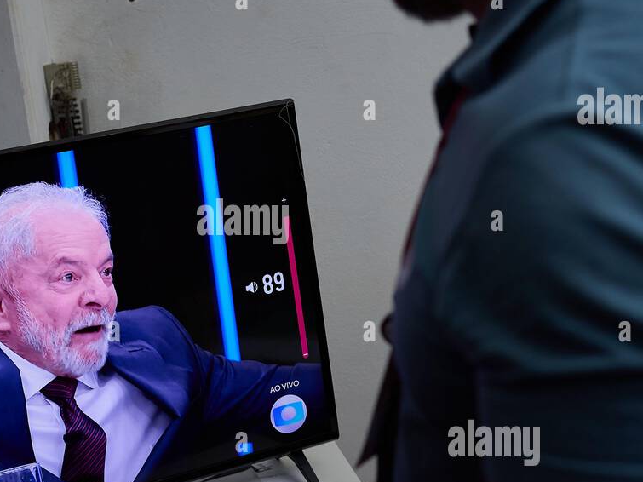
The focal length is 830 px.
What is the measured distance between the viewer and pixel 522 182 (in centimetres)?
40

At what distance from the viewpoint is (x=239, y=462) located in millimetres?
1279

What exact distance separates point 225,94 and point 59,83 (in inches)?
13.2

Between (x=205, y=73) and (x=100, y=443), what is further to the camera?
(x=205, y=73)

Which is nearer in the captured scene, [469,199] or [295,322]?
[469,199]

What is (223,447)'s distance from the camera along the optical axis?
1270mm

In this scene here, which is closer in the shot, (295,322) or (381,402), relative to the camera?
(381,402)

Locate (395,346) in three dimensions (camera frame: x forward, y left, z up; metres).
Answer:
(0.51, -0.04, -0.06)

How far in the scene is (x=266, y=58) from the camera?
1.69 m

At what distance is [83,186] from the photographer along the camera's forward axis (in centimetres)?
114

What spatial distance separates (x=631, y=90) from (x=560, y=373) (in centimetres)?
14

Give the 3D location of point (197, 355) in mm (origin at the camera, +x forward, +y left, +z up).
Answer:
(1231, 187, -173)

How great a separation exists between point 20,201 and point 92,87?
64cm

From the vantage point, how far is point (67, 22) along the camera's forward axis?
5.43 ft

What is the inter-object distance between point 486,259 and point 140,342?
0.87 metres

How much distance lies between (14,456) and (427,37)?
3.70 ft

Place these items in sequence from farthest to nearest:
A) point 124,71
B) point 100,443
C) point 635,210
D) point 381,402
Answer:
point 124,71
point 100,443
point 381,402
point 635,210

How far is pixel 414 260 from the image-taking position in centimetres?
47

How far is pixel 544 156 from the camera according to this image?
401 millimetres

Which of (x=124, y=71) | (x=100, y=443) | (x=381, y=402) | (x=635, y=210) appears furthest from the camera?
(x=124, y=71)

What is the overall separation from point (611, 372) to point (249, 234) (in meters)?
0.88

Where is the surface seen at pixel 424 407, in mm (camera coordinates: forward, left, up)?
(496, -61, -99)

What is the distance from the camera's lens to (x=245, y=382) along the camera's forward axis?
1265mm
